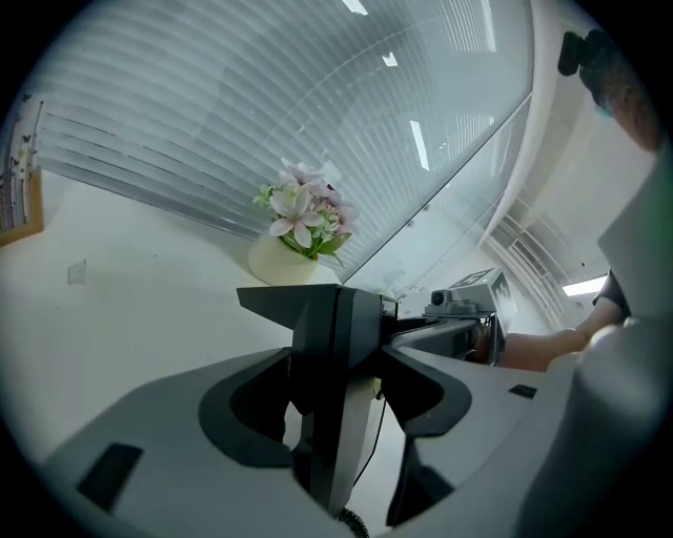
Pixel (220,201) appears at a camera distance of 0.246 m.
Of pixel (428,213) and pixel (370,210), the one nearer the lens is pixel (370,210).
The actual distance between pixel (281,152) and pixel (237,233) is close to 0.192 m.
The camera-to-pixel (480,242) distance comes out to 2.441 m.
